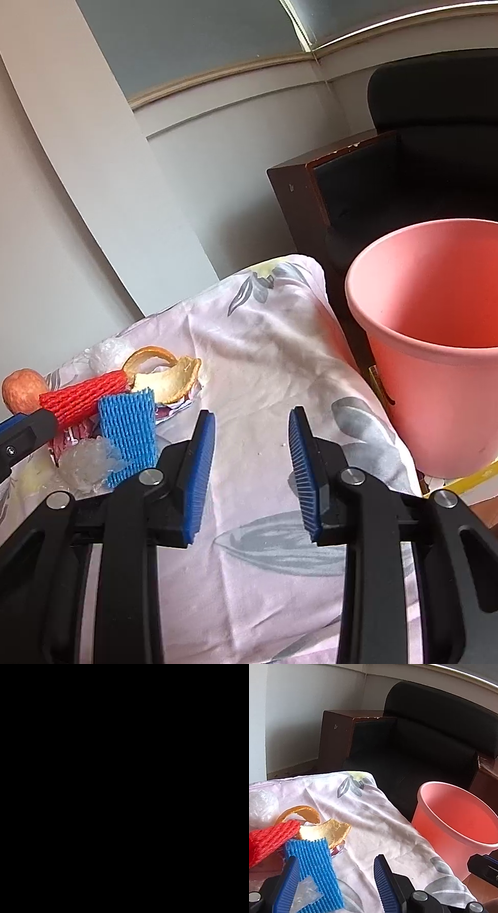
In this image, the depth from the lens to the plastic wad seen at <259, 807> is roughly twenty-three centimetres.
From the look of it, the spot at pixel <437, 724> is one hundred thirteen centimetres from the camera.
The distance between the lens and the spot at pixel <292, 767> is one hundred thirty-one centimetres.
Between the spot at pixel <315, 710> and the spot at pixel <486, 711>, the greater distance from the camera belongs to the spot at pixel <315, 710>.
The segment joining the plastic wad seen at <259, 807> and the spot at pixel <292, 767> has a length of one hundred seventeen centimetres.
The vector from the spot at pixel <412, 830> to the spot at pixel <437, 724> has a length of one hundred centimetres.
